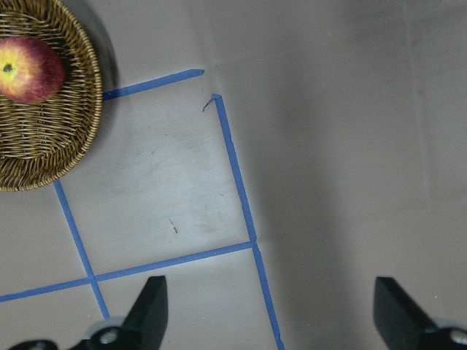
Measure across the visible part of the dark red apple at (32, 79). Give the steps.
Real size ≈ 6.9 cm
Endpoints: (32, 37), (32, 103)
Apparent size = 103 − 37 = 66 px
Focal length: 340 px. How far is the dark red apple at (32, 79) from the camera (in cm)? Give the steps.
Distance from the camera = focal length × real size / apparent size = 340 × 6.9 / 66 = 35.5 cm
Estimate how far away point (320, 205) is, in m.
0.450
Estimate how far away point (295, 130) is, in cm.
42.8
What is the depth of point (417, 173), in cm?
43.7
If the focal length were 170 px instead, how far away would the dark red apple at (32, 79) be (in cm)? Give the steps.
Distance from the camera = focal length × real size / apparent size = 170 × 6.9 / 66 = 17.8 cm
